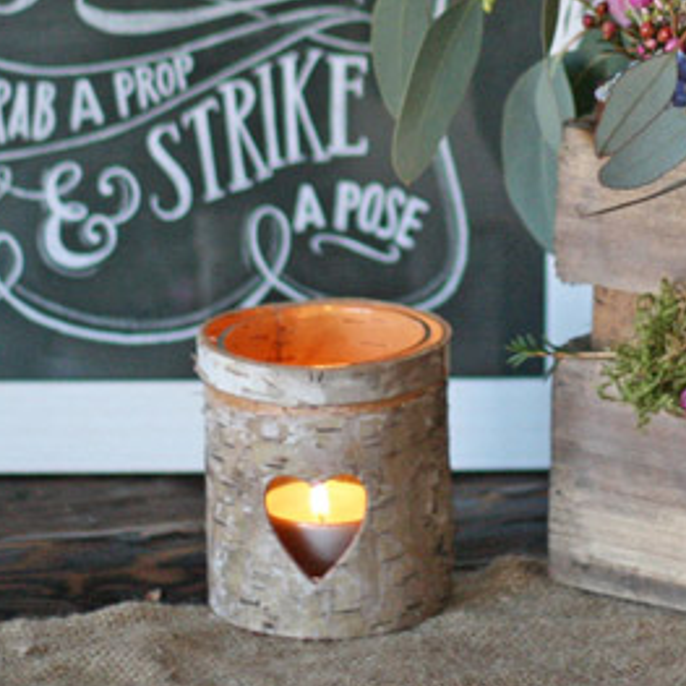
A straight line from the point at (254, 183) to the birch bark candle holder near (327, 468) would be 0.25 m long.
The estimated depth of the point at (332, 32) from the camera is 1.41 m.
As for the point at (319, 522) and the point at (50, 319), the farther away is the point at (50, 319).
Of the point at (254, 183) and the birch bark candle holder near (327, 468), the shallower in depth is the birch bark candle holder near (327, 468).
